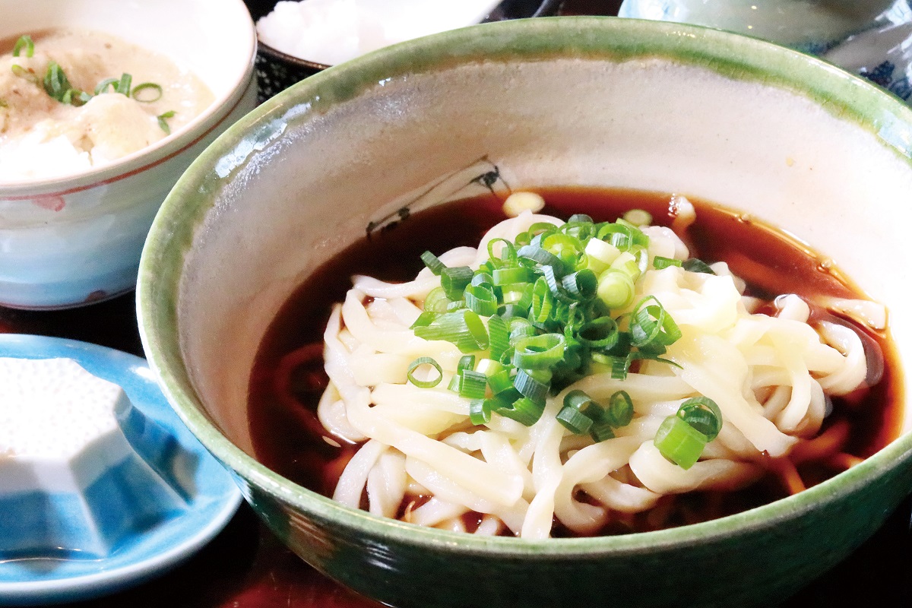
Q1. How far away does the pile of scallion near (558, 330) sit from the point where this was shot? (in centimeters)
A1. 24.7 centimeters

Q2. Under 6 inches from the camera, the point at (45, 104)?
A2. no

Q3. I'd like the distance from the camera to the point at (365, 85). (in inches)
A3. 11.3 inches

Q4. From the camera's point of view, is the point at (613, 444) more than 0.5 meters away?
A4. no

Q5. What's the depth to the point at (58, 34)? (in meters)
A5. 0.368 meters

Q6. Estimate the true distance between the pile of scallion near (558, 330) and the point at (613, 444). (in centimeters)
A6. 2.4 centimeters

